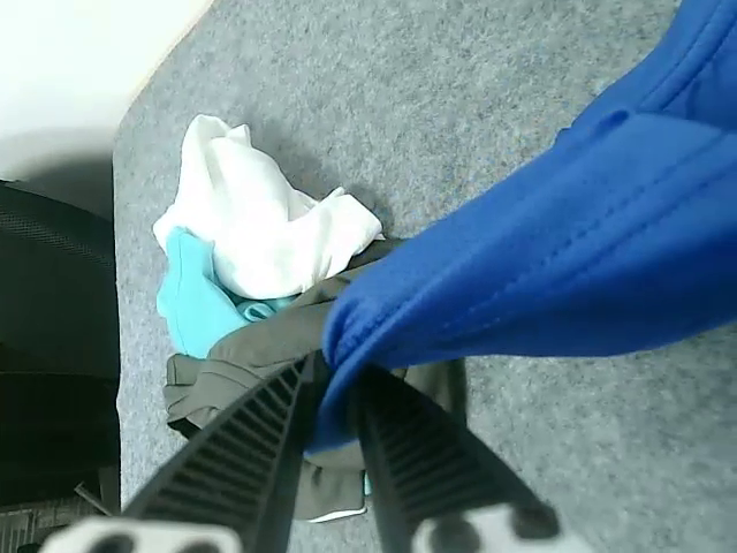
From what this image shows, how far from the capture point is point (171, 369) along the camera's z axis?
358mm

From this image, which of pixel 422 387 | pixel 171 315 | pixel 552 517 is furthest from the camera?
pixel 171 315

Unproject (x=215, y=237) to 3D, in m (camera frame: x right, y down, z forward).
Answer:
(-0.092, -0.024, 0.317)

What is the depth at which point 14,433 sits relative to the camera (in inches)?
37.02

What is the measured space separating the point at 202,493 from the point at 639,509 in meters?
0.162

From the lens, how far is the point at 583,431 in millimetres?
201

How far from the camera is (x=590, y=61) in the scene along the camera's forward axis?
224mm

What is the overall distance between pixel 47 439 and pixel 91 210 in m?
0.625

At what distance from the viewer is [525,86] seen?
0.242m

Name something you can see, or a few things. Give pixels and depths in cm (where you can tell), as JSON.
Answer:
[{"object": "blue hem", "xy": [519, 289]}, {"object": "white shirt", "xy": [259, 230], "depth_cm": 29.1}]

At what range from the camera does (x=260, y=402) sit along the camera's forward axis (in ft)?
0.358

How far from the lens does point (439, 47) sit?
0.281 m

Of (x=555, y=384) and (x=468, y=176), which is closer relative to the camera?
(x=555, y=384)

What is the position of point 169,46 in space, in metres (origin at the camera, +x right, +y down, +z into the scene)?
(-0.195, -0.229, 0.517)

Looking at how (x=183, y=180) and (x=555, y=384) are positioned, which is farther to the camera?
(x=183, y=180)

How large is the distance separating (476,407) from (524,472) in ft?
0.111

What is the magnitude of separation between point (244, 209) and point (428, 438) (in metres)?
0.235

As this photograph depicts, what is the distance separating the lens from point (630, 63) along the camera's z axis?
21.2cm
